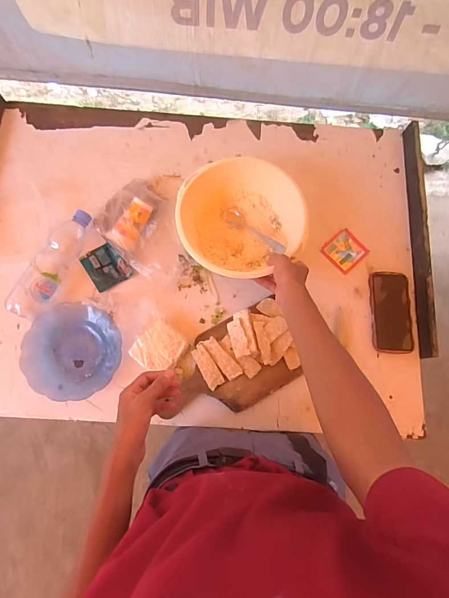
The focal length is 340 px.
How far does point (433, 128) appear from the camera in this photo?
184.5 centimetres

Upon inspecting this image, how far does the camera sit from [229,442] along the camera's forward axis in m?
0.52

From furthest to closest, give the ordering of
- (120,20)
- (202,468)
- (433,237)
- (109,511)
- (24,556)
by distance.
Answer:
(433,237) > (24,556) > (120,20) > (202,468) > (109,511)

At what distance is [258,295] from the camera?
2.331 feet

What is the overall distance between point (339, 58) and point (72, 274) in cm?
78.1

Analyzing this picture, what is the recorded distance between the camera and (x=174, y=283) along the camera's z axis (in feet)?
2.34

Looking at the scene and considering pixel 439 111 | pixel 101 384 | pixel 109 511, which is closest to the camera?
pixel 109 511

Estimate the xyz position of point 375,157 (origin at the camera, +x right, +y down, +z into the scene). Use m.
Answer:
(0.357, -0.335, 0.806)

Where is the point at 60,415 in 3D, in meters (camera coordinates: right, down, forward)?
(-0.318, 0.225, 0.660)

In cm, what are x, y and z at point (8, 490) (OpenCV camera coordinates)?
(-84.7, 75.1, 134.0)

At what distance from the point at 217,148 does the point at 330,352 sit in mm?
583

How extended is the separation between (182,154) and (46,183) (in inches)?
12.02

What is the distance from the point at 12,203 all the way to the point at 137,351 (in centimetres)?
42.8

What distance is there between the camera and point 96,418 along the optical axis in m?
0.65

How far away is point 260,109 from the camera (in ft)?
6.25

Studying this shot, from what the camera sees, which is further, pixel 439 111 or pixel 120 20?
pixel 439 111

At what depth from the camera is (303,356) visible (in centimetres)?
46.7

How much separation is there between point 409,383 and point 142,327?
21.27 inches

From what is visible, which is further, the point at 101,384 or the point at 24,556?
the point at 24,556

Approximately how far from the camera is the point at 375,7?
0.70 meters

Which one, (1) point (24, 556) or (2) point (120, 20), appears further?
(1) point (24, 556)

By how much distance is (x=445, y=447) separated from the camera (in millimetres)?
1437

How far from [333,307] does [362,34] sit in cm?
60.5
